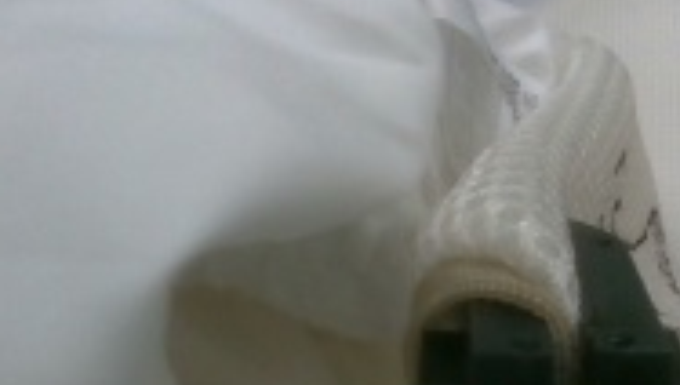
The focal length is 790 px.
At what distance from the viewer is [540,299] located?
0.085 m

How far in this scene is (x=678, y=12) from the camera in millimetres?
390

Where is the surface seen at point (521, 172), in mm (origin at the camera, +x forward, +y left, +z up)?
(104, -25, 3)

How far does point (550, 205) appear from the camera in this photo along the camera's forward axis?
0.321ft

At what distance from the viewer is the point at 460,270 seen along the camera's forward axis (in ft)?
0.296

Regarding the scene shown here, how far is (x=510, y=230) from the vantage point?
0.295 feet

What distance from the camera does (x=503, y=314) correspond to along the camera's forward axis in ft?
0.278

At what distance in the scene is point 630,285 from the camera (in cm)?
8.7

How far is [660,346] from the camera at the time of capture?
0.073 m

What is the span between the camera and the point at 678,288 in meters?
0.272
